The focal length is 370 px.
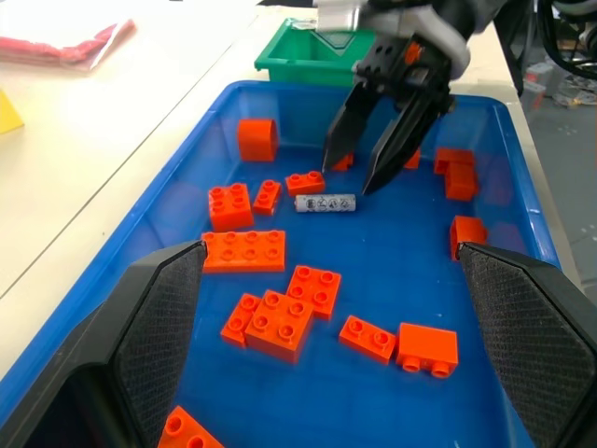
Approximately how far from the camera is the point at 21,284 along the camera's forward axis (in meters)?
0.260

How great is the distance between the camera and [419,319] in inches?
8.61

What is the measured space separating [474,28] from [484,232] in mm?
135

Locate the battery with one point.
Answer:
(325, 204)

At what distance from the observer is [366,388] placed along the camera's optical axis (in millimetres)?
194

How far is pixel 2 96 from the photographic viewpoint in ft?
1.260

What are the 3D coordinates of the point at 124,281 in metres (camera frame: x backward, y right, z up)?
(-0.072, -0.034, -0.011)

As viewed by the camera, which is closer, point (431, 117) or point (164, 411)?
point (164, 411)

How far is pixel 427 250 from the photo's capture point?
0.837 ft

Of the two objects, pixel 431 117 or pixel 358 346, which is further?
pixel 431 117

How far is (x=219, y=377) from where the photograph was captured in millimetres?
202

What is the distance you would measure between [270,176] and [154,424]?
0.263 meters

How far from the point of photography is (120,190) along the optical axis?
12.66 inches

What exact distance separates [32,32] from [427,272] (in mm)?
607

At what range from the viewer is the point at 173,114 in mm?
413

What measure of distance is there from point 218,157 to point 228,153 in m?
0.019

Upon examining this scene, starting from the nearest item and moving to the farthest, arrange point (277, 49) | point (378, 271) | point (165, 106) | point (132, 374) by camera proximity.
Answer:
point (132, 374) < point (378, 271) < point (277, 49) < point (165, 106)

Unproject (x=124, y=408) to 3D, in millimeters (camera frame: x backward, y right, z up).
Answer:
(-60, -29, -30)
